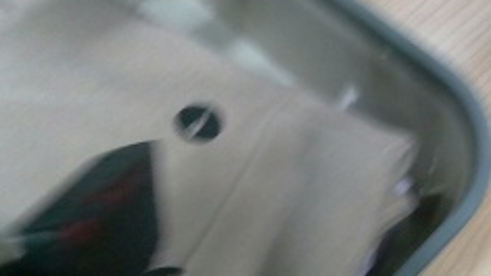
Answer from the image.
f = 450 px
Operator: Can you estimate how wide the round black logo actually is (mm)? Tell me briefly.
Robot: Around 13 mm across.
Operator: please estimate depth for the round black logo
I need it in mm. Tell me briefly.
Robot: Maybe 141 mm.
